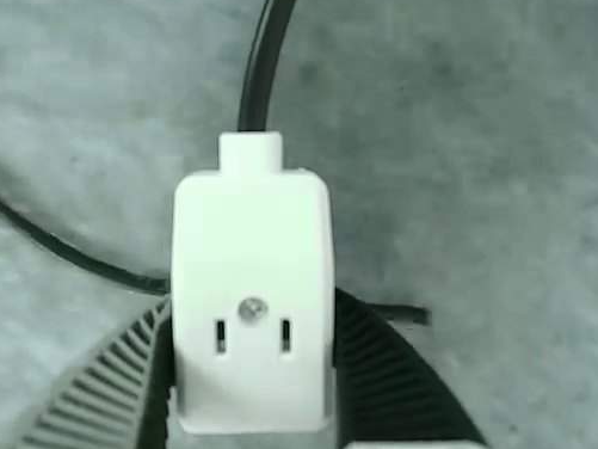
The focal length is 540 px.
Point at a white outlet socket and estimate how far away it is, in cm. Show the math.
Pixel: (251, 238)
Endpoints: (253, 133), (253, 432)
Size in the image = 432 - 133 = 299 px
Actual size: about 5.7 cm
Depth = focal length * actual size / size in the image = 540 * 5.7 / 299 = 10.3 cm
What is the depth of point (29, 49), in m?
0.136
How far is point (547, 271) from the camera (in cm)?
15.4
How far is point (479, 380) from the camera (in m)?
0.171
